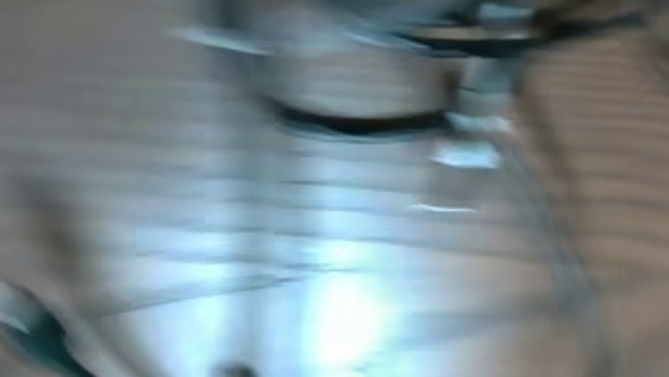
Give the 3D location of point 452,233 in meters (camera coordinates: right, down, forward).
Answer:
(0.036, 0.014, 0.207)

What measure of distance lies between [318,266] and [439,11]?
0.262 ft

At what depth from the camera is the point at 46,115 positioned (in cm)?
18.5

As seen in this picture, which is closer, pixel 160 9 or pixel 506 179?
pixel 160 9

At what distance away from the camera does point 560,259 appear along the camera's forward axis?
8.45 inches

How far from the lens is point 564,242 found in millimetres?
212

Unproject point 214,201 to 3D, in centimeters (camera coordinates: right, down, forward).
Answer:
(-3.2, 0.4, 19.7)

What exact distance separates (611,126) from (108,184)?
0.463ft

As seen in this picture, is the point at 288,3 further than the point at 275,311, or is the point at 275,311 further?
the point at 275,311

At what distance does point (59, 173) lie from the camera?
19.1 cm

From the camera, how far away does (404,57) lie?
0.611 ft

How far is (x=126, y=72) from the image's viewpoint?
7.18 inches

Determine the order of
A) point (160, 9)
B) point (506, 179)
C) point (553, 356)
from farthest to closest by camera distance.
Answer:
point (553, 356)
point (506, 179)
point (160, 9)

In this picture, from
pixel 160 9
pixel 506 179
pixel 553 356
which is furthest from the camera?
pixel 553 356

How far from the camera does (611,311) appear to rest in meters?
0.224

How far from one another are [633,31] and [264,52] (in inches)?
3.96

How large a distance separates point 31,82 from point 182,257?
59 millimetres

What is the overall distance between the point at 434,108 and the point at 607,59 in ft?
0.166

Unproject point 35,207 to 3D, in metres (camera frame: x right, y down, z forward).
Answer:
(-0.078, 0.005, 0.194)

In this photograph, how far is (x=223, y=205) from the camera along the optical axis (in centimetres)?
19.8

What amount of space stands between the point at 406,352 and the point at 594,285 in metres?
0.065

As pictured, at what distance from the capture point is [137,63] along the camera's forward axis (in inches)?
7.15

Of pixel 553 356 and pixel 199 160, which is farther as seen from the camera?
pixel 553 356
